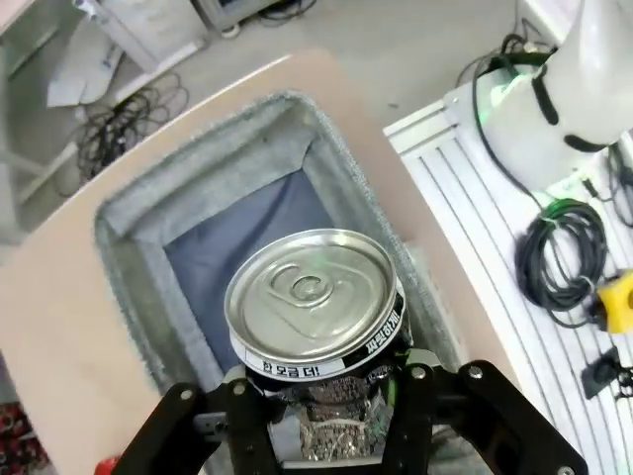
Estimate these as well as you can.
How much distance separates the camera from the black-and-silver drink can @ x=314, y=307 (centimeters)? 10.9
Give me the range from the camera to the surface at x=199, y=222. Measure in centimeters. 33.8
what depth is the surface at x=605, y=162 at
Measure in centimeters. 40.7
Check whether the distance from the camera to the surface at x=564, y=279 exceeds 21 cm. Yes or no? yes
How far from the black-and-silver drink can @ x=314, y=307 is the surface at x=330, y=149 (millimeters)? 237
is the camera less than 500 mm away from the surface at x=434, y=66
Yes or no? no
